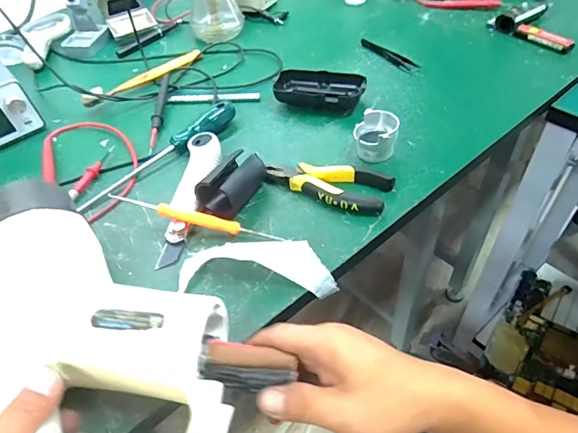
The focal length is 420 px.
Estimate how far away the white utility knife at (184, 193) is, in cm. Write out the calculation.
Opposite edges: (208, 131), (168, 266)
Actual span parallel to the image plane ~ 14.1 cm
Apparent span = sqrt((208 - 168)**2 + (266 - 131)**2) = 141 px
Distance = focal length * actual span / apparent span = 420 * 14.1 / 141 = 42.0 cm
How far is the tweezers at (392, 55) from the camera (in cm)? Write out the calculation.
Opposite edges: (360, 40), (417, 68)
Actual span parallel to the image plane ~ 8.7 cm
Apparent span = sqrt((417 - 360)**2 + (68 - 40)**2) = 64 px
Distance = focal length * actual span / apparent span = 420 * 8.7 / 64 = 57.1 cm
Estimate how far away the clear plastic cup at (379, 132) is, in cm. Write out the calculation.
Opposite edges: (372, 108), (372, 163)
Actual span parallel to the image plane ~ 5.7 cm
Apparent span = 163 - 108 = 55 px
Distance = focal length * actual span / apparent span = 420 * 5.7 / 55 = 43.5 cm
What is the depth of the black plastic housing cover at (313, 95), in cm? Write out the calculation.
Opposite edges: (273, 84), (363, 93)
Actual span parallel to the image plane ~ 11.1 cm
Apparent span = sqrt((363 - 273)**2 + (93 - 84)**2) = 90 px
Distance = focal length * actual span / apparent span = 420 * 11.1 / 90 = 51.8 cm
